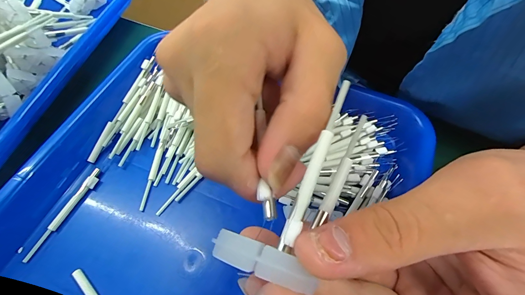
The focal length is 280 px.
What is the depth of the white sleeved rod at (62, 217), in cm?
19.6
